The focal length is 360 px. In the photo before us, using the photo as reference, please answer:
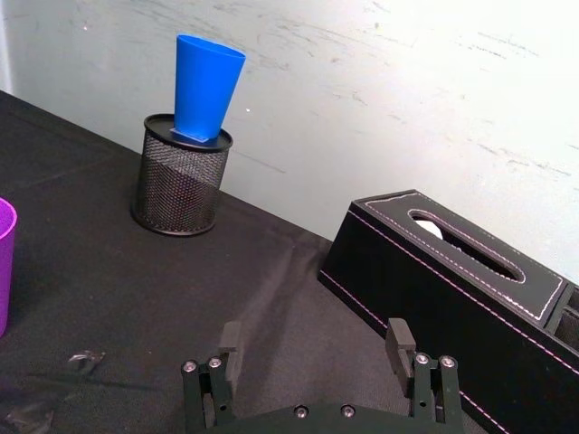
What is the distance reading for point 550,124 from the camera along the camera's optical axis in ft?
1.756

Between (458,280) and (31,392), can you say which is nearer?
(31,392)

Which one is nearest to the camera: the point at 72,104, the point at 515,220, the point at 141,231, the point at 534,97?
the point at 141,231

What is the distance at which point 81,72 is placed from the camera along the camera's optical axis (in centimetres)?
80.5

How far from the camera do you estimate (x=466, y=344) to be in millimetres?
274

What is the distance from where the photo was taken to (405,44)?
22.13 inches

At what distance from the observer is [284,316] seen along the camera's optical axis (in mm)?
311

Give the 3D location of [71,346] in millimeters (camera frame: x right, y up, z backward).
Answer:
(-138, -82, -225)

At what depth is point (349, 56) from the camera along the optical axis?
597 mm

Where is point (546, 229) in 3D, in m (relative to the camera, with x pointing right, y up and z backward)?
(0.432, -0.020, -0.591)

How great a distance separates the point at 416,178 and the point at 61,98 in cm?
83.6

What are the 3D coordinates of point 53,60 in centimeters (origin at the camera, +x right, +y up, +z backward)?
(-54.6, 36.7, -82.0)

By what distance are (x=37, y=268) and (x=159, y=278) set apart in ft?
0.294

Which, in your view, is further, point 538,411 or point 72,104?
point 72,104

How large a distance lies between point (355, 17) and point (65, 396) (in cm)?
61.2

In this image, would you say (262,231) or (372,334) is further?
(262,231)

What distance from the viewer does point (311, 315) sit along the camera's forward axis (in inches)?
12.66

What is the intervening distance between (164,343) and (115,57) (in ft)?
2.383

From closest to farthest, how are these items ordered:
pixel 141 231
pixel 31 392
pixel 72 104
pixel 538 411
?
pixel 31 392, pixel 538 411, pixel 141 231, pixel 72 104

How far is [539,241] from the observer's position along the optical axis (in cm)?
60.3

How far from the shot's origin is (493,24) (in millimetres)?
515

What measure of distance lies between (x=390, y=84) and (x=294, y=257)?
0.370 m

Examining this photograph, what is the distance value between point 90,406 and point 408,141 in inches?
22.69
